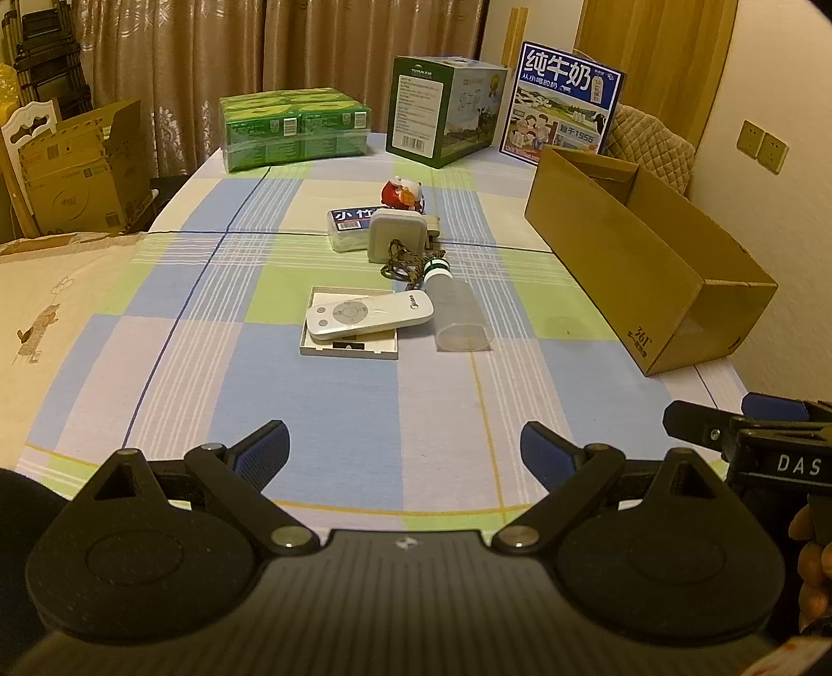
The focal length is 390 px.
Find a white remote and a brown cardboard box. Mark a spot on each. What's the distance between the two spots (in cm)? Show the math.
White remote: pixel (408, 308), depth ≈ 36.3 cm
Brown cardboard box: pixel (680, 291), depth ≈ 30.6 cm
Offset in the image plane ≈ 26.2 cm
Depth offset = 36.3 − 30.6 = 5.7 cm
Total distance = √(offset in the image plane² + depth offset²) = √(26.2² + 5.7²) = 26.8 cm
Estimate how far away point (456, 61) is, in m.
0.64
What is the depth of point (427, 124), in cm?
64.3
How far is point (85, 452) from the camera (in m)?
0.23
